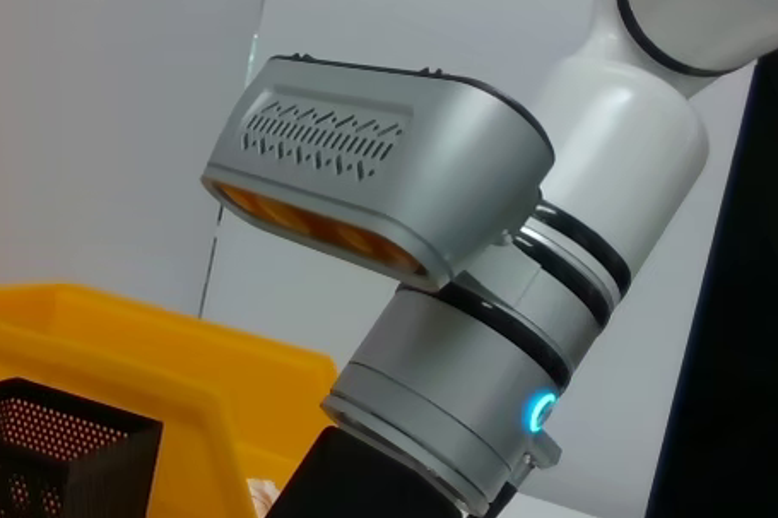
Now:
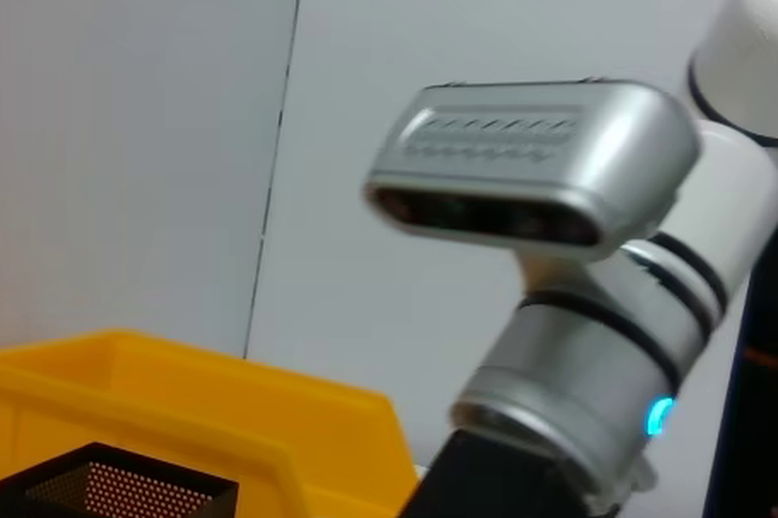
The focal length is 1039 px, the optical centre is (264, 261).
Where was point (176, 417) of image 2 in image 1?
[105, 359]
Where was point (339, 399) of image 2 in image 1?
[280, 357]
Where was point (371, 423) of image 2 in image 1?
[312, 383]
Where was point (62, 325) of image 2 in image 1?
[3, 275]
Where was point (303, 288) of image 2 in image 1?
[260, 260]
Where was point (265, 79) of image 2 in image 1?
[231, 44]
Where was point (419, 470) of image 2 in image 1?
hidden
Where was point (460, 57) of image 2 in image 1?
[429, 32]
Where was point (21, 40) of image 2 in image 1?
out of view
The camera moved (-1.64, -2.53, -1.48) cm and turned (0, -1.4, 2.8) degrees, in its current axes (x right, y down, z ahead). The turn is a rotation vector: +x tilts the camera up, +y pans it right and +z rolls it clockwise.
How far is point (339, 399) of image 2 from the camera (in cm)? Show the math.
Same point in image 1: (280, 357)
Lens distortion: small
Corrected for the turn = (280, 357) rotated by (0, 1.4, -2.8) degrees = (310, 356)
Parallax in y = 356 - 399 = -43 px
Pixels from centre = 356 - 261 = 95 px
Depth = (focal length * move down - pixels from centre * move ahead) / parallax = (1039 * (-2.53) - 95 * (-1.48)) / (-43) = (-2628.67 - (-140.6)) / (-43) = -2488.07 / (-43) = 57.9 cm
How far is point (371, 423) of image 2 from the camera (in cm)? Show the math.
Same point in image 1: (312, 383)
Lens distortion: small
Corrected for the turn = (312, 383) rotated by (0, 1.4, -2.8) degrees = (343, 380)
Parallax in y = 380 - 423 = -43 px
Pixels from centre = 380 - 261 = 119 px
Depth = (focal length * move down - pixels from centre * move ahead) / parallax = (1039 * (-2.53) - 119 * (-1.48)) / (-43) = (-2628.67 - (-176.12)) / (-43) = -2452.55 / (-43) = 57.0 cm
